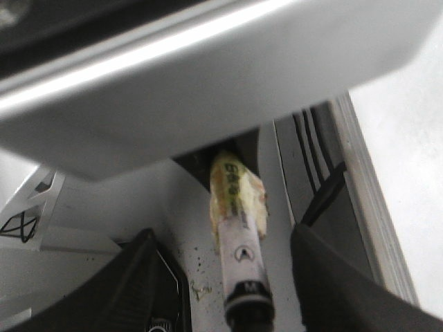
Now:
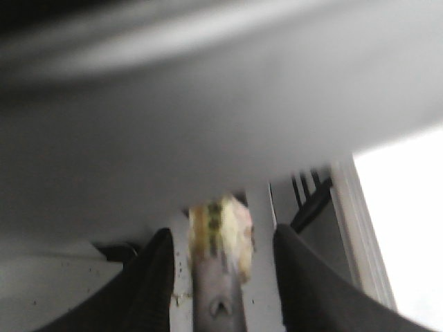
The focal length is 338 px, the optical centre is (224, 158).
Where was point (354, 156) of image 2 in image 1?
[364, 133]
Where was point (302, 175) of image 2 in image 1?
[314, 158]
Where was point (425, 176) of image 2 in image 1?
[433, 150]
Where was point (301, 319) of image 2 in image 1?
on the gripper
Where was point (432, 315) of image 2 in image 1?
out of view
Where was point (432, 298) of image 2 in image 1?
out of view
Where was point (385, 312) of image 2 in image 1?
on the gripper
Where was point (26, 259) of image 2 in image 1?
[53, 253]
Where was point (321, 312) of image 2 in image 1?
on the gripper
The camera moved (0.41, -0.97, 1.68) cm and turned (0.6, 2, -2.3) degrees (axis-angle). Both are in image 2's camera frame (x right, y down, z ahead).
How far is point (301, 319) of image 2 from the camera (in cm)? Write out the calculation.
In image 1: it moves with the camera, so can't triangulate
Estimated depth ≈ 8.1 cm
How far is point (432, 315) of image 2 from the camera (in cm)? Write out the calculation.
In image 1: out of view, so can't triangulate
Estimated depth ≈ 20.2 cm
